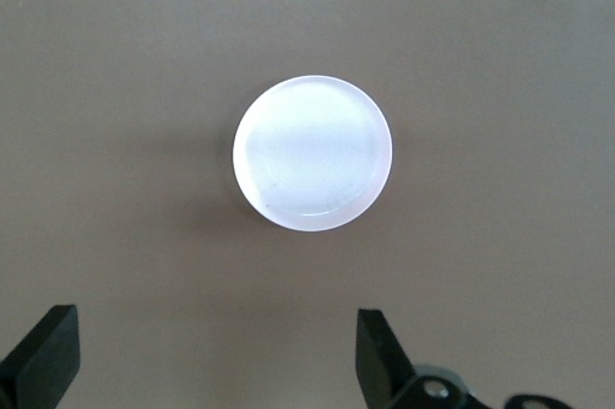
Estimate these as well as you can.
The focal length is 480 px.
> Hey, is the empty pink plate at (311, 154) within 30 inches of your fingertips right now? Answer yes or no.
Yes
